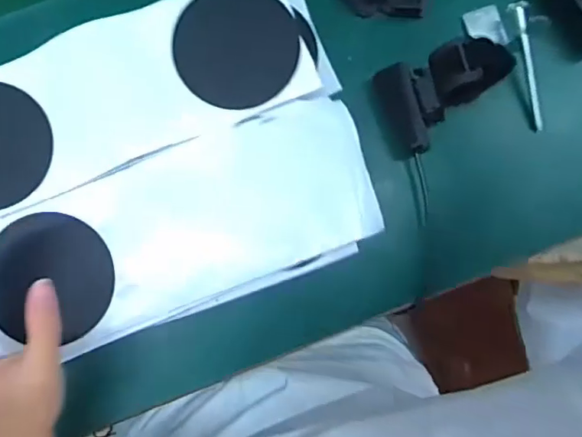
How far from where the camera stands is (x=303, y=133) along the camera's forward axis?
40.2cm

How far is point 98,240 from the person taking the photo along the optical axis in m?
0.371

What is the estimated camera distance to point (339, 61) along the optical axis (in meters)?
0.474

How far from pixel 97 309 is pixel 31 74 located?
0.178m

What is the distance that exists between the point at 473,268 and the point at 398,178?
11.6 centimetres

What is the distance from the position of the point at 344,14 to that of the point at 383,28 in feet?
0.116

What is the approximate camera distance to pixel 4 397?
0.913 feet

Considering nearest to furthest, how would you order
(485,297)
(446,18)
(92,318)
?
1. (92,318)
2. (446,18)
3. (485,297)

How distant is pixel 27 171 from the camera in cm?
36.9

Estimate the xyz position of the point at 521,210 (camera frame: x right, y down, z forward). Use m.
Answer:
(0.196, -0.007, 0.489)

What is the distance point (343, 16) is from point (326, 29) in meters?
0.017

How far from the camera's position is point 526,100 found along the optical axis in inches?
18.16

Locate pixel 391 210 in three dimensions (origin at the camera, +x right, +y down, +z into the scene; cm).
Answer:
(8.5, -0.7, 47.5)

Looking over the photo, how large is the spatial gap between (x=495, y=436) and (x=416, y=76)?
28.5 cm

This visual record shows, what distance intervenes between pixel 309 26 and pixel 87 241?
24.5 centimetres

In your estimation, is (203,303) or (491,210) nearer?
(203,303)

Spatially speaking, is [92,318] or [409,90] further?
[409,90]

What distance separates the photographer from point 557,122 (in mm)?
466

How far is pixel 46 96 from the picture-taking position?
1.214 feet

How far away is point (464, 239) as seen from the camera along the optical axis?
0.500m

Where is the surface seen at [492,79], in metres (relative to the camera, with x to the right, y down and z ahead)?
(0.146, -0.101, 0.415)

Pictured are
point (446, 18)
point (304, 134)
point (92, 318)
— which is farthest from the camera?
point (446, 18)

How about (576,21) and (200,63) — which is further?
(576,21)
